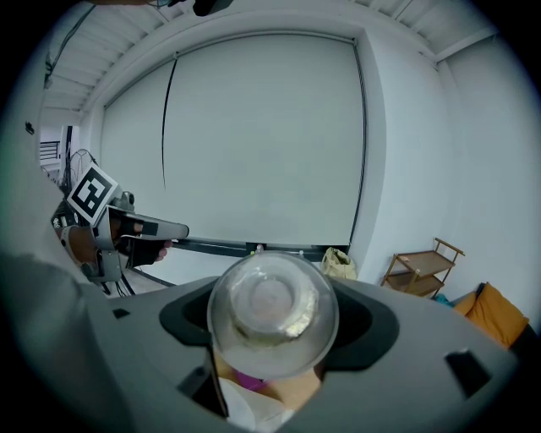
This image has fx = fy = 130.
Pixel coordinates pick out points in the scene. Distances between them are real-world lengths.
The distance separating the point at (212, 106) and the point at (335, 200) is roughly 1.244 m.
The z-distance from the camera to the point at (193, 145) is 0.890 m.
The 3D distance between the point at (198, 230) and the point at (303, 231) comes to 0.942 m.
